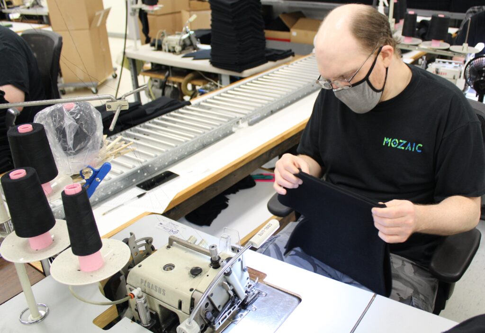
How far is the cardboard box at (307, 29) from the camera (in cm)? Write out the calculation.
Edges: (290, 29), (318, 29)
Actual span ≈ 26.5 cm
Span in the image = 318 - 290 = 28 px
Focal length ≈ 400 px
Distance = focal length · actual span / span in the image = 400 · 26.5 / 28 = 378.6 cm
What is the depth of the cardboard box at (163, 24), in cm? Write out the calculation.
Edges: (148, 24), (183, 24)
Actual span ≈ 38.6 cm
Span in the image = 183 - 148 = 35 px
Distance = focal length · actual span / span in the image = 400 · 38.6 / 35 = 441.1 cm
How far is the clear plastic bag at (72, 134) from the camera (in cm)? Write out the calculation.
Edges: (70, 102), (70, 176)
Actual span ≈ 24.9 cm
Span in the image = 176 - 102 = 74 px
Distance = focal length · actual span / span in the image = 400 · 24.9 / 74 = 134.6 cm
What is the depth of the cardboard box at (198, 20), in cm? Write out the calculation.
Edges: (181, 20), (210, 19)
Actual span ≈ 34.4 cm
Span in the image = √((210 - 181)² + (20 - 19)²) = 29 px
Distance = focal length · actual span / span in the image = 400 · 34.4 / 29 = 474.5 cm
